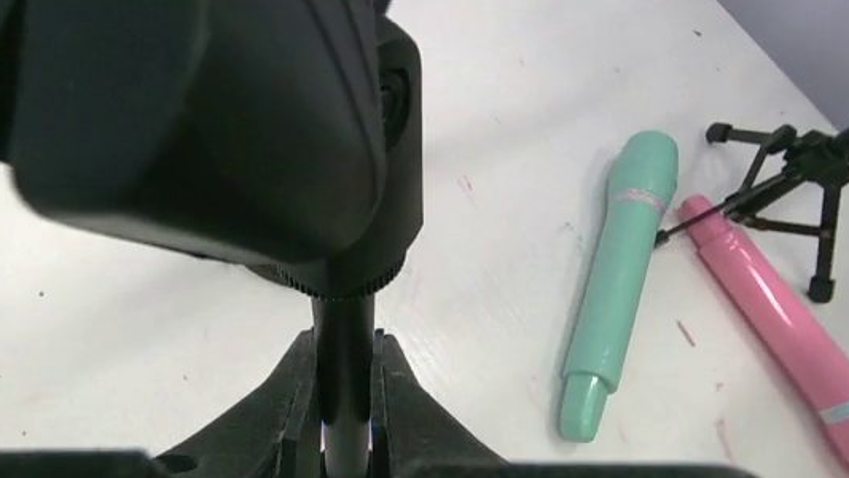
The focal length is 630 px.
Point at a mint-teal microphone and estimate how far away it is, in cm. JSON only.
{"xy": [644, 176], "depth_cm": 42.5}
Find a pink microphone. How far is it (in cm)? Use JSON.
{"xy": [835, 387], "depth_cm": 39.9}
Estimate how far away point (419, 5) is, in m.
0.494
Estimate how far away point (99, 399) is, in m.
0.304
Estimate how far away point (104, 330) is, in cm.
31.9
